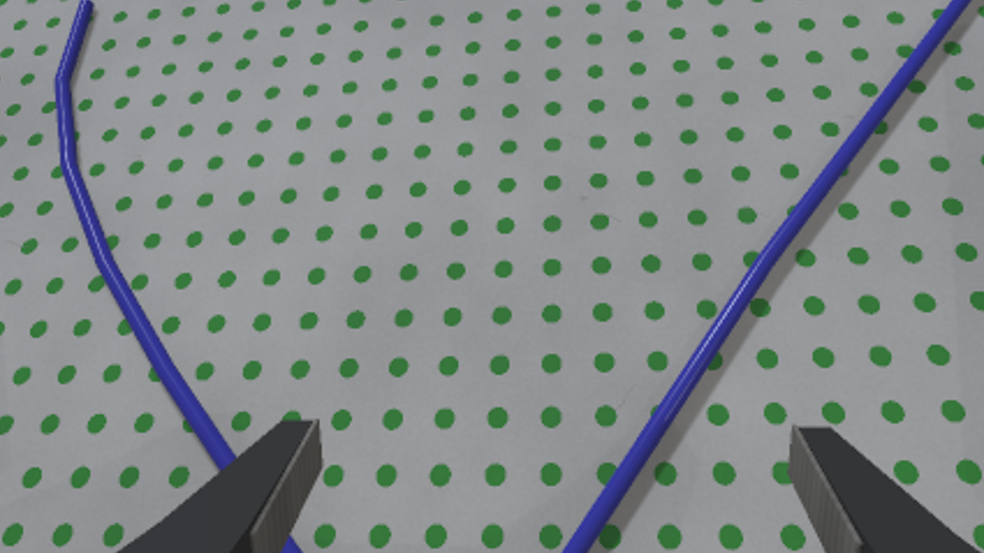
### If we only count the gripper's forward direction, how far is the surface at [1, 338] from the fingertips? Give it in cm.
5.1

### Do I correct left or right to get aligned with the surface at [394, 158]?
left

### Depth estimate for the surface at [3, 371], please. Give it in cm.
17.3

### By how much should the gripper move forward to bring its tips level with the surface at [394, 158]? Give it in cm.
7.6

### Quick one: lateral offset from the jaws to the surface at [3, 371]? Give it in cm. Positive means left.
+12.6

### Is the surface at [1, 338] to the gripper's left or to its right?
left

